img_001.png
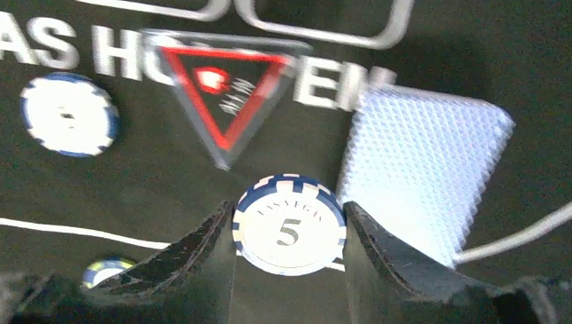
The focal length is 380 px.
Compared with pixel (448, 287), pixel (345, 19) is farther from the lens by 0.10 m.
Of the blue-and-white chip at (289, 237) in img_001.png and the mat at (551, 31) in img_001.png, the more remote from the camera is the mat.
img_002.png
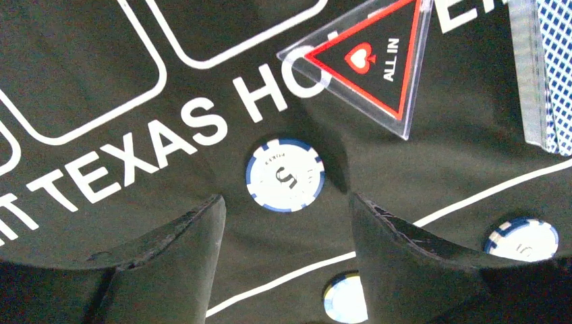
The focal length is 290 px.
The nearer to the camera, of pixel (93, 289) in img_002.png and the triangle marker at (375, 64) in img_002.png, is pixel (93, 289) in img_002.png.
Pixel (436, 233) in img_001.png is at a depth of 0.19 m.
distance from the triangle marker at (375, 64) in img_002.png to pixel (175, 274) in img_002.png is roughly 0.11 m
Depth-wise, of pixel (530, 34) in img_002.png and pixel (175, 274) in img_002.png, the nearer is pixel (175, 274) in img_002.png.
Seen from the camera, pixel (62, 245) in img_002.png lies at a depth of 0.16 m.
